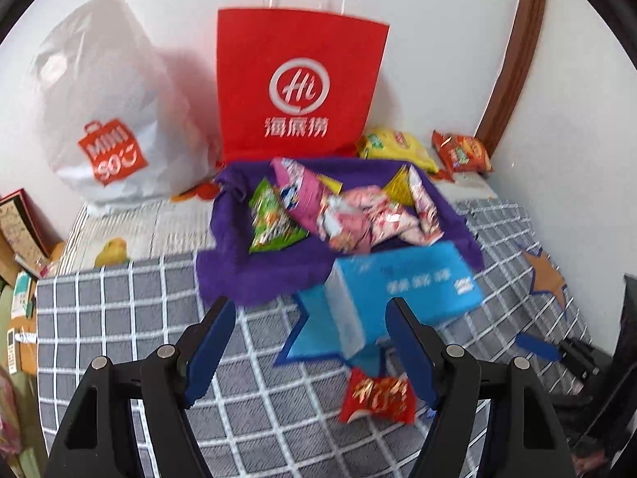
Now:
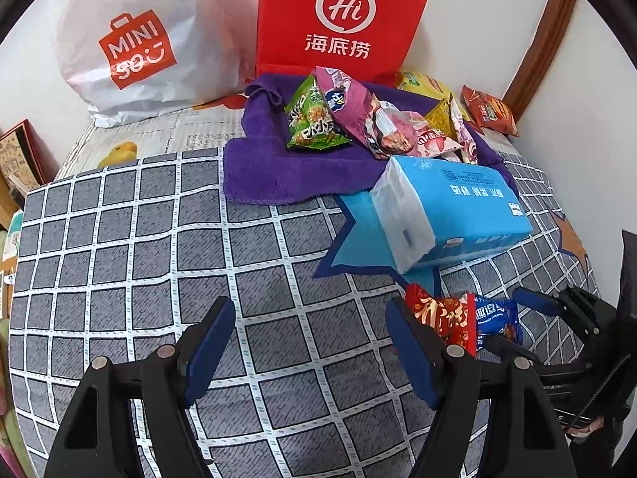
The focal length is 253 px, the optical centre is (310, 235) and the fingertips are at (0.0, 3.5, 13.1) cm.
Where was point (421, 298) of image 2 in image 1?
[362, 379]
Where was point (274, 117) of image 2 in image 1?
[238, 219]
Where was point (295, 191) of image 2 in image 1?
[256, 297]
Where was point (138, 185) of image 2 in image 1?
[132, 288]
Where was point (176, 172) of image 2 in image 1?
[161, 277]
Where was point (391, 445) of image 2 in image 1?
out of view
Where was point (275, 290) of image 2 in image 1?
[244, 377]
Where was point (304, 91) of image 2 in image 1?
[261, 192]
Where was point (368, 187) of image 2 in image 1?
[322, 281]
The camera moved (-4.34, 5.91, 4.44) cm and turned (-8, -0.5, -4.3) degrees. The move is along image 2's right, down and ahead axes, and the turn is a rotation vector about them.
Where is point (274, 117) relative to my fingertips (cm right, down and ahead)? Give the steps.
In image 1: (238, 219)
Lens distortion: too large to triangulate
Estimated depth ≈ 24.7 cm
Right of the camera ≈ -3.9 cm
Down from the camera ≈ -12.5 cm
From the fingertips = (right, down, depth) − fingertips = (-3.9, -12.5, 24.7) − (0.0, 3.5, 13.1) = (-3.9, -16.0, 11.6) cm
Between the fingers? no
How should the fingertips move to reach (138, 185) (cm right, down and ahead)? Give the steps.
In image 1: (132, 288)
Lens distortion: too large to triangulate
Estimated depth ≈ 19.4 cm
Right of the camera ≈ -16.2 cm
Down from the camera ≈ -4.7 cm
From the fingertips = (right, down, depth) − fingertips = (-16.2, -4.7, 19.4) − (0.0, 3.5, 13.1) = (-16.2, -8.2, 6.3) cm
Between the fingers? no
